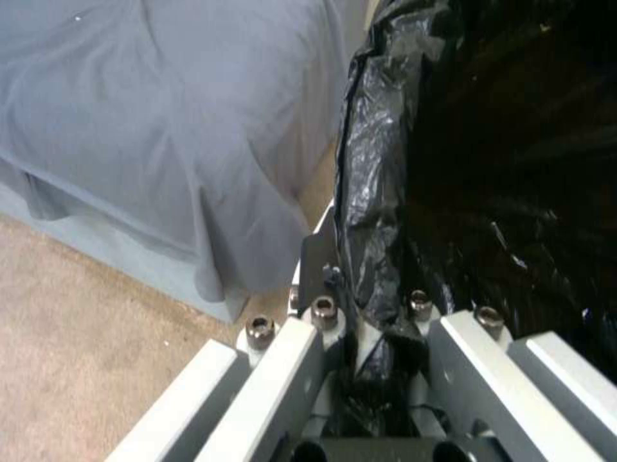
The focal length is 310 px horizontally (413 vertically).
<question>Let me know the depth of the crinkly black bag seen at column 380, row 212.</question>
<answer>10.1 centimetres</answer>
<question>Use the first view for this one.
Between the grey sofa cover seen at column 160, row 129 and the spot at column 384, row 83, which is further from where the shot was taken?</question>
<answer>the grey sofa cover seen at column 160, row 129</answer>
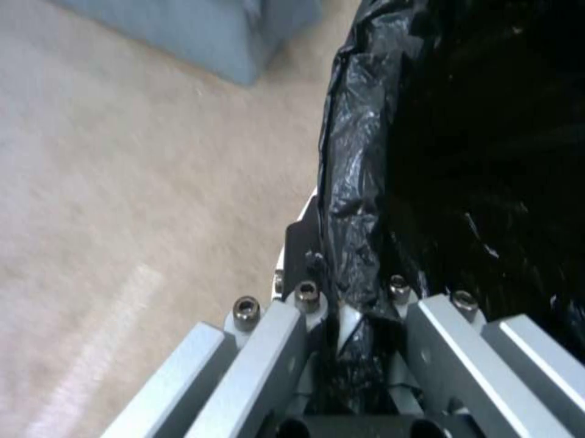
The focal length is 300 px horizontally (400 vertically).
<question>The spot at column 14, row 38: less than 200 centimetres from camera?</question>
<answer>yes</answer>
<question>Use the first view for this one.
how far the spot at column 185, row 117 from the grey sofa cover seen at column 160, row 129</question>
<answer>2.4 centimetres</answer>
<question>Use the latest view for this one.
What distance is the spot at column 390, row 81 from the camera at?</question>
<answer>11.2 centimetres</answer>
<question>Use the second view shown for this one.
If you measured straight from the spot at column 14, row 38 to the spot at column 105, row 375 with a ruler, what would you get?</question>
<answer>67.6 centimetres</answer>
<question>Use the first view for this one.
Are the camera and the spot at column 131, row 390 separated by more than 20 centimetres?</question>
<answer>yes</answer>
